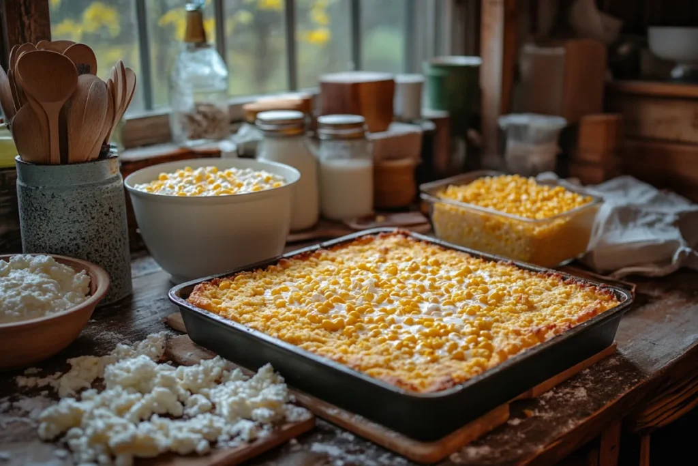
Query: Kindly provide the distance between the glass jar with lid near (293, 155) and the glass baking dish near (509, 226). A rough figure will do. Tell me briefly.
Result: Straight line: 0.3 m.
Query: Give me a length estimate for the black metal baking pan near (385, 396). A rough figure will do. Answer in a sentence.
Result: It's 0.4 m long.
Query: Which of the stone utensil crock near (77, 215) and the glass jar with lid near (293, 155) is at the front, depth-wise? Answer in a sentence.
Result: That would be the stone utensil crock.
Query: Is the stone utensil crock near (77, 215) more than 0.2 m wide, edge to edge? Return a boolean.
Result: False
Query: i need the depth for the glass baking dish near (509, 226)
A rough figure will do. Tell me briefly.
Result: Looks like 1.3 m.
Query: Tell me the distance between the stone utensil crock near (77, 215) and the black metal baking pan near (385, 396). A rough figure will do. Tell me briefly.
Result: Straight line: 0.4 m.
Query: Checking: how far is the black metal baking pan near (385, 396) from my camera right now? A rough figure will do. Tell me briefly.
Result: Maybe 0.9 m.
